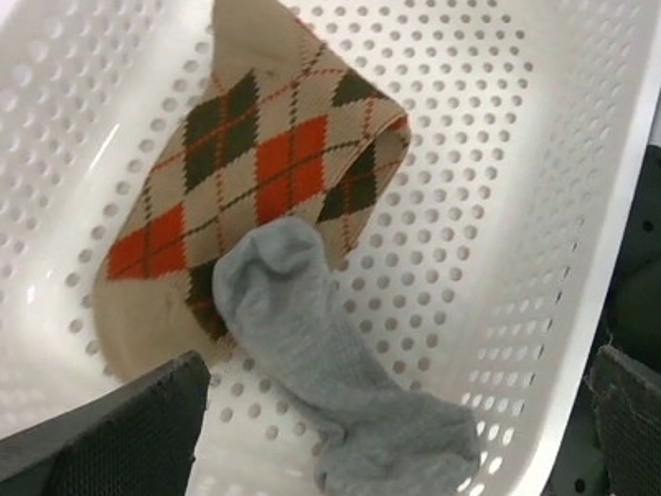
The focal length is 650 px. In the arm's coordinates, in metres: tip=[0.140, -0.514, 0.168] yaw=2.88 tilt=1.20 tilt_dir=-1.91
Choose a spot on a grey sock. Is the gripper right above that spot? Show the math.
Grey sock: at (401, 449)
Going straight down, the gripper lands at: (337, 423)
Offset right in the image ≈ 0.024 m
Offset up in the image ≈ -0.011 m
Image right, in the arm's axes = (cos(yaw), sin(yaw)) = (cos(2.88), sin(2.88)) = (-0.966, 0.259)
Image up, in the arm's axes = (-sin(yaw), cos(yaw)) = (-0.259, -0.966)
Move = offset right × image right + offset up × image up = 0.024 × (-0.966, 0.259) + (-0.011) × (-0.259, -0.966) = (-0.020, 0.017) m
Goal = tip + move = (0.140, -0.514) + (-0.020, 0.017) = (0.120, -0.497) m
Distance to move = √((-0.020)² + 0.017²) = 0.026 m
Lined up (within 0.02 m)? 0.026 ≥ 0.02, so no
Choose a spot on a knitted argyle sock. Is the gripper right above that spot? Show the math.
Knitted argyle sock: at (287, 132)
Going straight down, the gripper lands at: (337, 423)
Offset right in the image ≈ -0.028 m
Offset up in the image ≈ 0.124 m
Image right, in the arm's axes = (cos(yaw), sin(yaw)) = (cos(2.88), sin(2.88)) = (-0.966, 0.259)
Image up, in the arm's axes = (-sin(yaw), cos(yaw)) = (-0.259, -0.966)
Move = offset right × image right + offset up × image up = -0.028 × (-0.966, 0.259) + 0.124 × (-0.259, -0.966) = (-0.005, -0.127) m
Goal = tip + move = (0.140, -0.514) + (-0.005, -0.127) = (0.135, -0.641) m
Distance to move = √((-0.005)² + (-0.127)²) = 0.127 m
Lined up (within 0.02 m)? 0.127 ≥ 0.02, so no
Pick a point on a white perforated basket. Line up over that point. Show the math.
White perforated basket: at (508, 9)
Going straight down, the gripper lands at: (337, 423)
Offset right in the image ≈ 0.090 m
Offset up in the image ≈ 0.234 m
Image right, in the arm's axes = (cos(yaw), sin(yaw)) = (cos(2.88), sin(2.88)) = (-0.966, 0.259)
Image up, in the arm's axes = (-sin(yaw), cos(yaw)) = (-0.259, -0.966)
Move = offset right × image right + offset up × image up = 0.090 × (-0.966, 0.259) + 0.234 × (-0.259, -0.966) = (-0.148, -0.203) m
Goal = tip + move = (0.140, -0.514) + (-0.148, -0.203) = (-0.008, -0.717) m
Distance to move = √((-0.148)² + (-0.203)²) = 0.251 m
Already lined up (within 0.02 m)? 0.251 ≥ 0.02, so no
